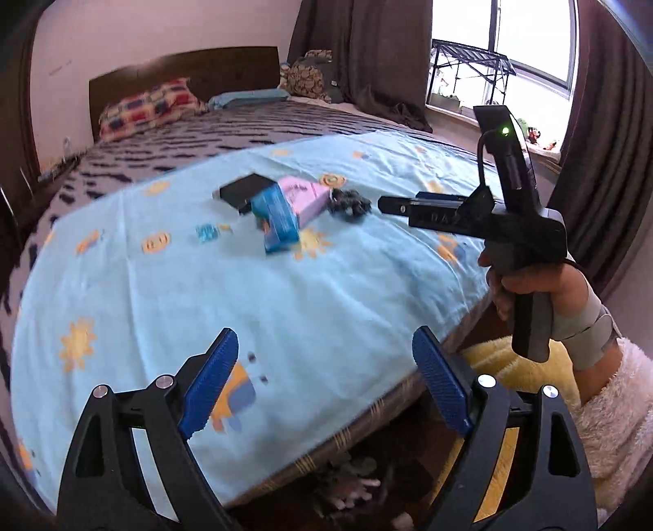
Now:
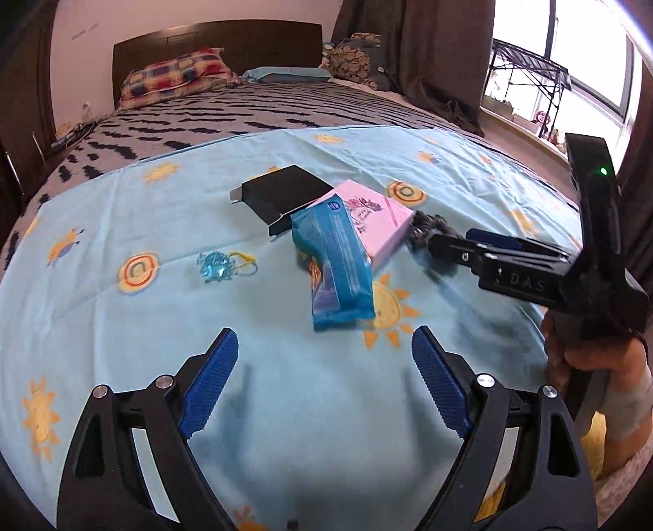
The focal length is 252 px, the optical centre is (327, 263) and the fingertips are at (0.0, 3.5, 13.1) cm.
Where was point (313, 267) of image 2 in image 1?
[265, 225]
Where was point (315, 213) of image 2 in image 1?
[262, 194]
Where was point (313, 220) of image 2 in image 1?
[261, 198]
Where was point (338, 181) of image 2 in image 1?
[282, 178]
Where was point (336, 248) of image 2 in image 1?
[275, 209]
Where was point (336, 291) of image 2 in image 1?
[276, 231]
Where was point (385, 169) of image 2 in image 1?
[320, 168]
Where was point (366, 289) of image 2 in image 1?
[293, 228]
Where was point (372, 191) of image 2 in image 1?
[303, 180]
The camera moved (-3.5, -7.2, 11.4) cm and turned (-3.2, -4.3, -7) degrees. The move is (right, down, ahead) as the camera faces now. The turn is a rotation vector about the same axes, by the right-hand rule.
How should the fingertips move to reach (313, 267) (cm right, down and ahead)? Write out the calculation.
In image 1: (265, 225)
Lens distortion: small
With the camera's turn undone = (265, 225) rotated by (3.2, 4.3, 7) degrees = (290, 205)
Shift in y = 205 - 267 = -62 px
Pixels from centre = 205 - 263 = -58 px
Depth = (focal length × move down - pixels from centre × move ahead) / shift = (252 × (-7.2) - (-58) × 11.4) / (-62) = (-1814.4 - (-661.2)) / (-62) = -1153.2 / (-62) = 18.6 cm
Right of the camera = (x - centre x) × depth / focal length = (313 - 327) × 18.6 / 252 = -1.0 cm
Down from the camera = (y - centre y) × depth / focal length = (267 - 263) × 18.6 / 252 = 0.3 cm
Offset = (right, down, depth) - fingertips = (-1.0, 0.3, 18.6) - (0.0, 3.5, 13.1) = (-1.0, -3.2, 5.5) cm
Between the fingers? no
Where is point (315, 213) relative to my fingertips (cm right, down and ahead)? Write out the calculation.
In image 1: (262, 194)
Lens distortion: too large to triangulate
Depth ≈ 17.3 cm
Right of the camera = (x - centre x) × depth / focal length = (315 - 327) × 17.3 / 252 = -0.8 cm
Down from the camera = (y - centre y) × depth / focal length = (213 - 263) × 17.3 / 252 = -3.4 cm
Offset = (right, down, depth) - fingertips = (-0.8, -3.4, 17.3) - (0.0, 3.5, 13.1) = (-0.8, -6.9, 4.2) cm
Between the fingers? no
